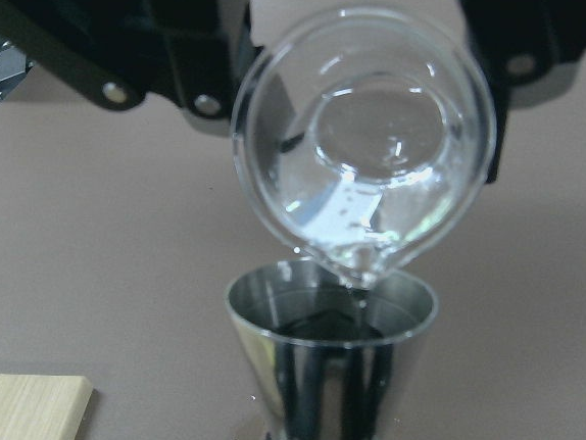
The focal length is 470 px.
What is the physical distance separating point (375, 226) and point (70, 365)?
302mm

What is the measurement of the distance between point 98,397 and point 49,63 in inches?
11.23

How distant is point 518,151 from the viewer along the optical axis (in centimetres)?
51.4

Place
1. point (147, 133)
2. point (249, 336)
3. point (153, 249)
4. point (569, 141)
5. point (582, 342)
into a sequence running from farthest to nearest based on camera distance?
point (147, 133), point (569, 141), point (153, 249), point (582, 342), point (249, 336)

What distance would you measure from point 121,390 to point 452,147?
29.5cm

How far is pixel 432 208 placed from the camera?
5.52 inches

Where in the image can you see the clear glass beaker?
(363,143)

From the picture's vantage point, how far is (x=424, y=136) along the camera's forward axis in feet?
0.439

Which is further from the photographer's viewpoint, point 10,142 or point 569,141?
point 10,142

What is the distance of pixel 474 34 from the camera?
0.299 ft

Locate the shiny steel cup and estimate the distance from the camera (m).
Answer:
(332, 368), 0.091 m

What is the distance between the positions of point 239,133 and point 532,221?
1.269ft

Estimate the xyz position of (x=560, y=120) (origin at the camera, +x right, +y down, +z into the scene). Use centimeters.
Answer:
(31.2, -11.6, 55.5)

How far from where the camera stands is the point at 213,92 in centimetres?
10.8

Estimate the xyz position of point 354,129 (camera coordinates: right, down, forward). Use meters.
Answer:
(0.017, -0.026, 0.134)

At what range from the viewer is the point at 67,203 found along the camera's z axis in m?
0.498

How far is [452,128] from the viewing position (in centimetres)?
13.2

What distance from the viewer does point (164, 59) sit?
0.369 ft

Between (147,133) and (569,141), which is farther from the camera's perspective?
(147,133)
